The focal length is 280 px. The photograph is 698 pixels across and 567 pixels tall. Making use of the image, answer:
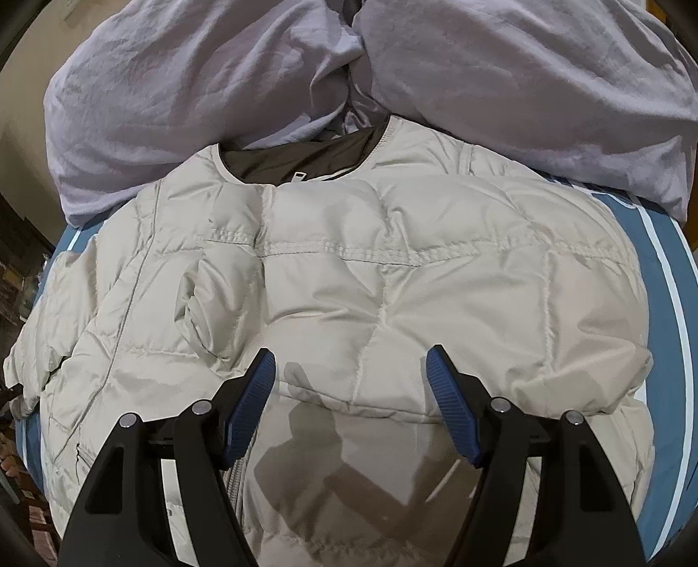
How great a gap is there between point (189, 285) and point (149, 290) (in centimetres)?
9.1

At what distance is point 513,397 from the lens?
9.6cm

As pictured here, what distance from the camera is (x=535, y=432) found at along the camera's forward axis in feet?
0.201

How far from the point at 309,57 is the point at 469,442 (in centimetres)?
32.2

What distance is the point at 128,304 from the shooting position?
0.198m

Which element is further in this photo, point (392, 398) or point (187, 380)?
point (187, 380)

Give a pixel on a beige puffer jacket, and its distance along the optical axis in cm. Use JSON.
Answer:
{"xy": [396, 277], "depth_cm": 15.4}

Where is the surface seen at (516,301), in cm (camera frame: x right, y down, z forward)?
(8.2, 0.9, 11.6)

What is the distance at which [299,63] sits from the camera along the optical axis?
21.5 centimetres

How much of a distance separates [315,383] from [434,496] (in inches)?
3.23

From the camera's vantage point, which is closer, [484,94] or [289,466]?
[289,466]

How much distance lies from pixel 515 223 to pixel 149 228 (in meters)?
0.339

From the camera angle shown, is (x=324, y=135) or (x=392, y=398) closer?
(x=392, y=398)

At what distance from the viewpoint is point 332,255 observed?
16.4cm

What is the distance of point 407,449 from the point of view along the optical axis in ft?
0.359

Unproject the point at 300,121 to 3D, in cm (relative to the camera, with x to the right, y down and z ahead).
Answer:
(-5.7, -18.8, 27.6)

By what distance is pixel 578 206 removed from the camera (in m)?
0.146

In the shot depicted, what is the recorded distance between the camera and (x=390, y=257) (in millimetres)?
161
